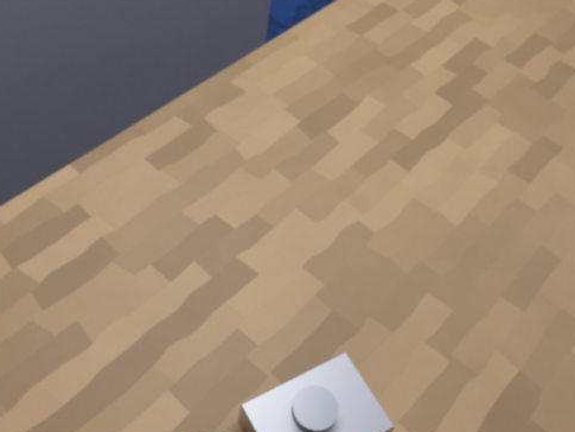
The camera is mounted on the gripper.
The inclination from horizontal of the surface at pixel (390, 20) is 0 deg.
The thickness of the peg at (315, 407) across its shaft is 0.022 m.
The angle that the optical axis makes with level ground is 52 deg.
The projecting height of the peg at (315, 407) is 0.006 m.
